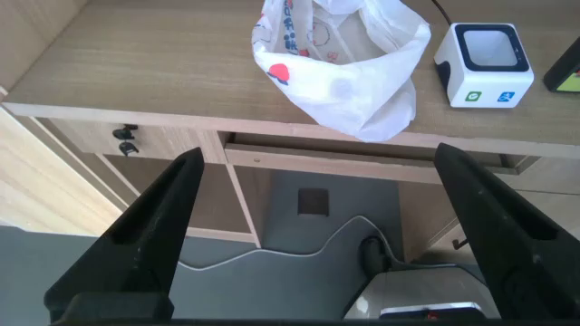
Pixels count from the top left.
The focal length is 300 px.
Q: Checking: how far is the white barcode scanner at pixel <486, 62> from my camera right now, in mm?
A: approx. 415 millimeters
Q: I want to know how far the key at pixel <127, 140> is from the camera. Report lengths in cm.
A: approx. 53.0 centimeters
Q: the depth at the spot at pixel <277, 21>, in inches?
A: approx. 17.3 inches
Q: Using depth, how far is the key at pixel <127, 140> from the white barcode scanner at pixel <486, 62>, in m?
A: approx. 0.574 meters
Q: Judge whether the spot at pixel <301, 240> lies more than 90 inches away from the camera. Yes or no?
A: no
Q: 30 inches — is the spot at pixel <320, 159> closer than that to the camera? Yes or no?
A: yes
